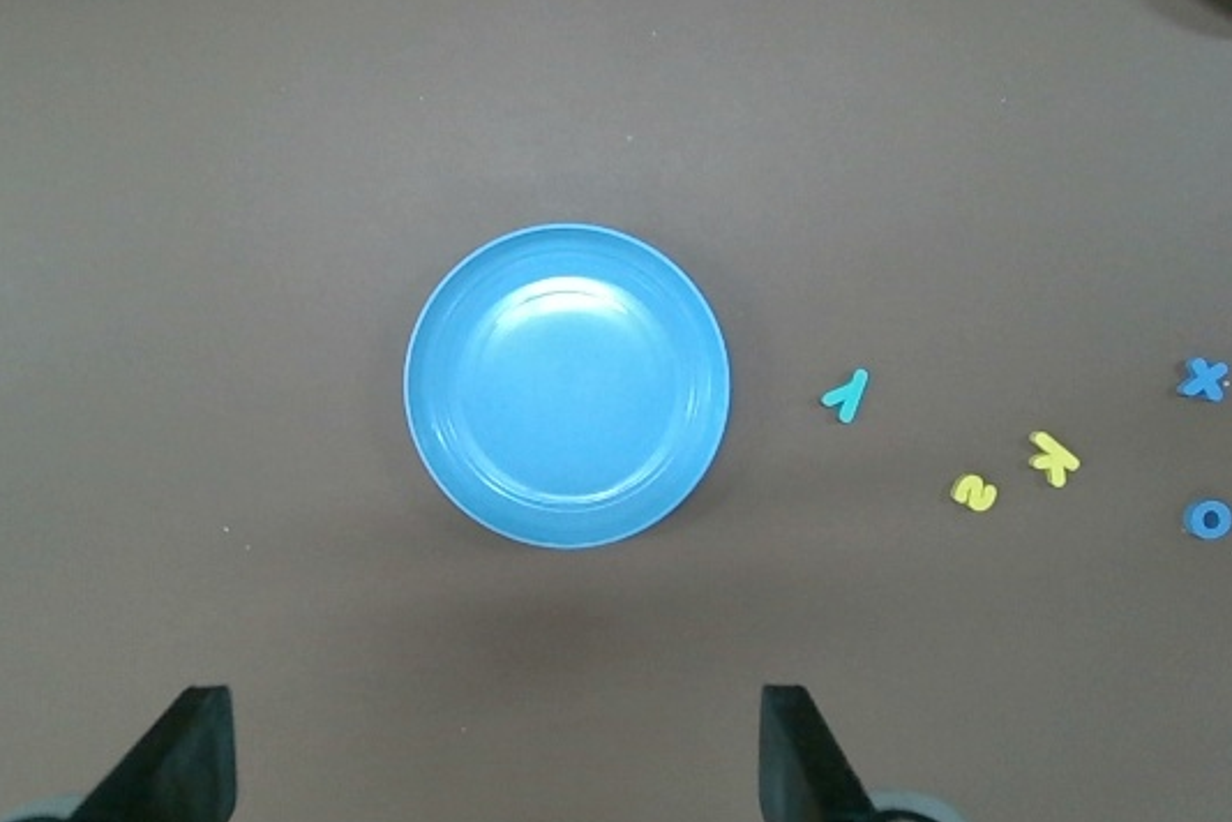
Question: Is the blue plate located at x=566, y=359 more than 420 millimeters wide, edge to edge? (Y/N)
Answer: N

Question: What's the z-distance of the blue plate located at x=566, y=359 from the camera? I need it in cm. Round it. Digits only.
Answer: 56

